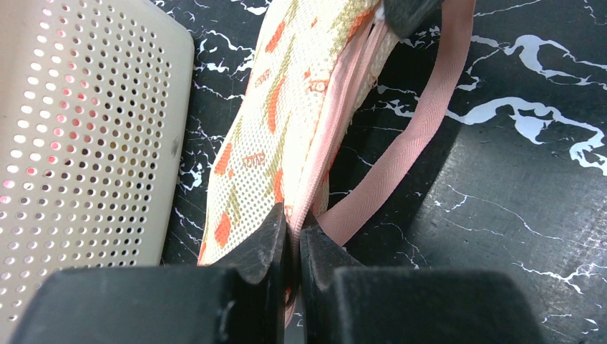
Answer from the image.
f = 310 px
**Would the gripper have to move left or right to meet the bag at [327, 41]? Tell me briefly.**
Hmm, right.

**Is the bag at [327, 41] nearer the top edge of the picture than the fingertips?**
Yes.

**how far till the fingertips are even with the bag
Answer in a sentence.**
The bag is 4.7 centimetres ahead.

